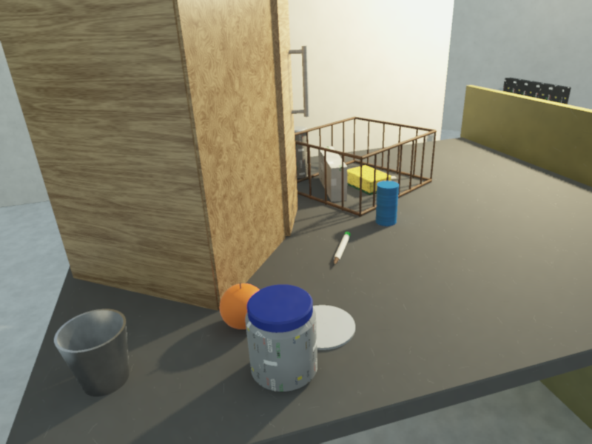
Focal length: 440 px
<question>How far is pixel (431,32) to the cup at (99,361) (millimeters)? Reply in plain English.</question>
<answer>Estimated: 1433 mm.</answer>
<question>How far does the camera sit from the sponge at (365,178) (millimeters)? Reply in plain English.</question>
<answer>Around 1058 mm.</answer>
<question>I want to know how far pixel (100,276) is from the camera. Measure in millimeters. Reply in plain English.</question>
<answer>Around 743 mm.</answer>
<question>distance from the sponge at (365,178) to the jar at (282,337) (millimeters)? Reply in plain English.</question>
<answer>roughly 650 mm</answer>
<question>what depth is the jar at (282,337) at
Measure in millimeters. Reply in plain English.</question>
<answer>It's 480 mm away.</answer>
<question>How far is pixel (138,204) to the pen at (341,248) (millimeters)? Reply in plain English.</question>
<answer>Somewhere around 364 mm.</answer>
